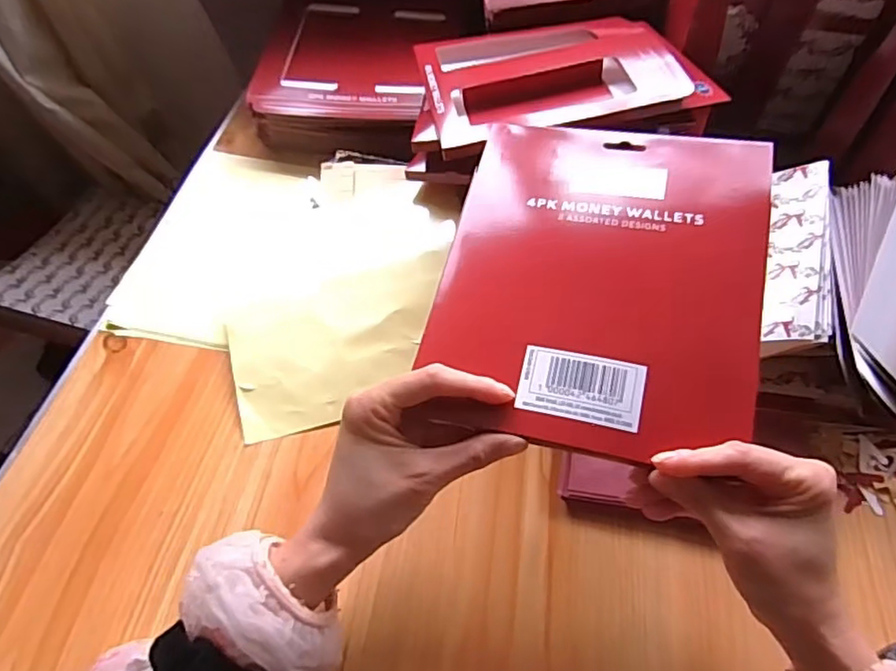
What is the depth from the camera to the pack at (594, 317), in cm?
37.1
